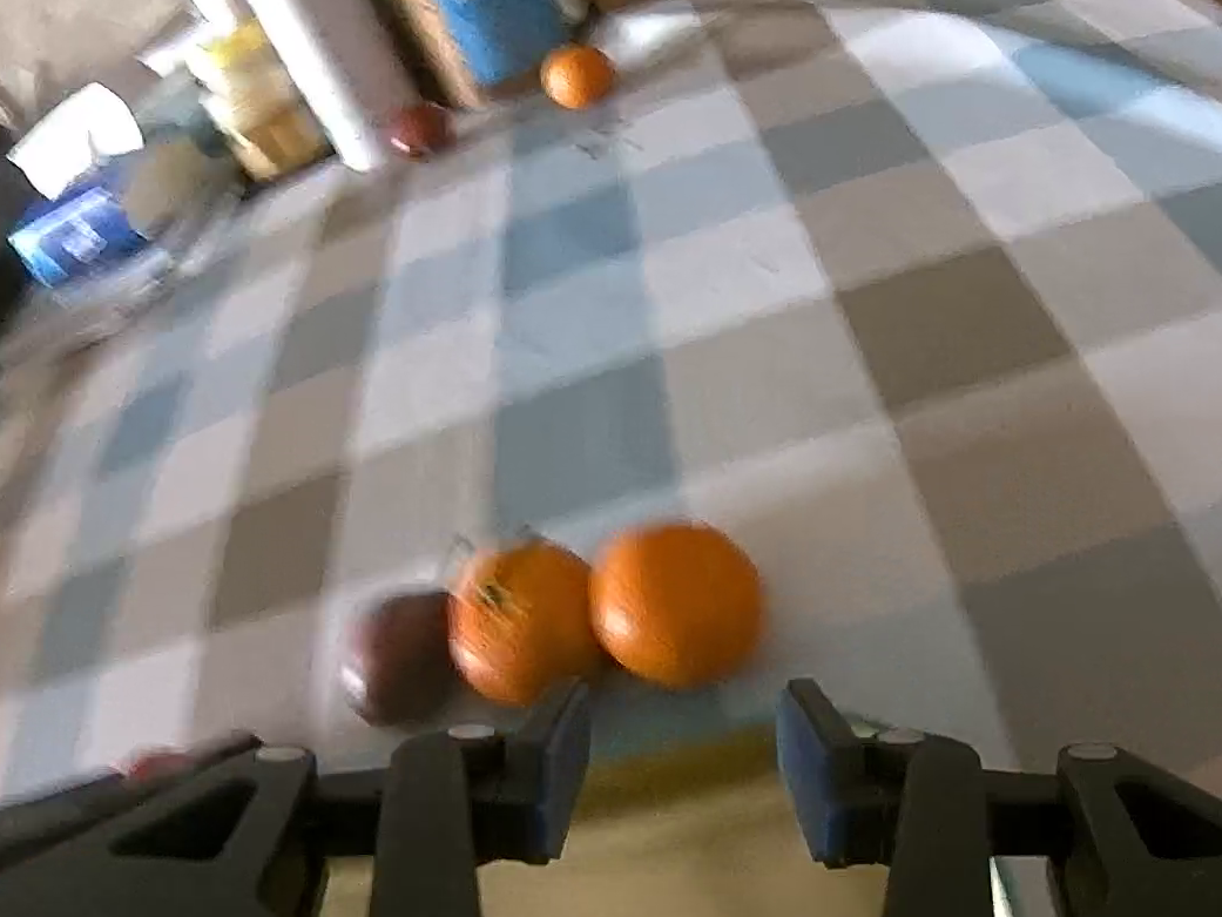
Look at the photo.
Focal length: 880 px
> Edge to edge, how wide is the round orange? (in inches)
1.6
> how far away is the plum from the camera in this shot
(in inches)
8.5
